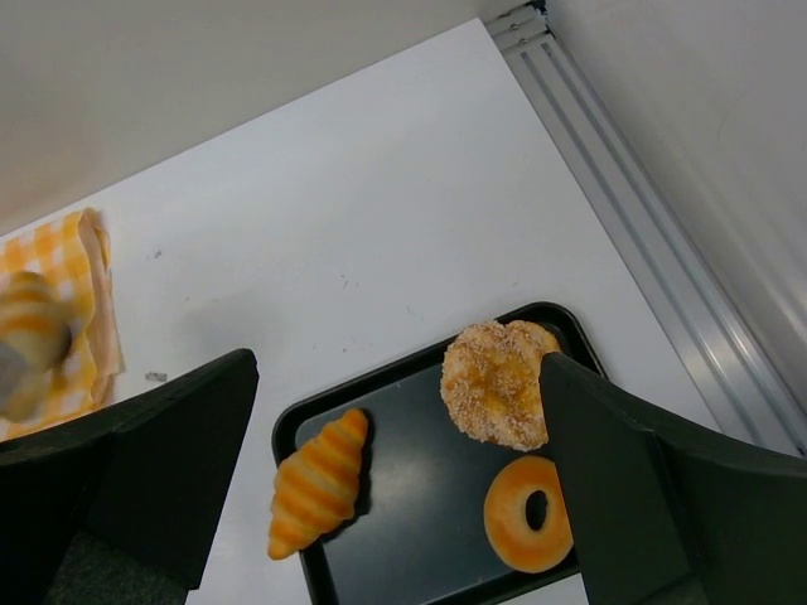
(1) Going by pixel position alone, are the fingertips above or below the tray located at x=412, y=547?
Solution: above
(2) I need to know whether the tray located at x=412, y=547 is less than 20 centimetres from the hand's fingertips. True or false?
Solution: false
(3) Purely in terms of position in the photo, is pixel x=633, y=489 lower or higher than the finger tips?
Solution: lower
